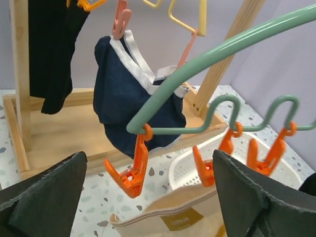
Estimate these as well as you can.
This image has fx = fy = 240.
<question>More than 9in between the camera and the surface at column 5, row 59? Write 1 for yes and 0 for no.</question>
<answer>1</answer>
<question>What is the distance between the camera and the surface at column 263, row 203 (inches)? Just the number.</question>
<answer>3.0</answer>
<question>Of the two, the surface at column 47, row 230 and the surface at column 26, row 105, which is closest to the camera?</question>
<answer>surface at column 47, row 230</answer>
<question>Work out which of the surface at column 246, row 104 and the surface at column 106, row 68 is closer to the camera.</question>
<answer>surface at column 106, row 68</answer>
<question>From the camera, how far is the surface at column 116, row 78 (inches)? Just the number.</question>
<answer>15.3</answer>
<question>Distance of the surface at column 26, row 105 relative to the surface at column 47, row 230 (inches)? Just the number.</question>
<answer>15.8</answer>
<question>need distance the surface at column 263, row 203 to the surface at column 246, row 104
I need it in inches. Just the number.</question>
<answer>38.8</answer>
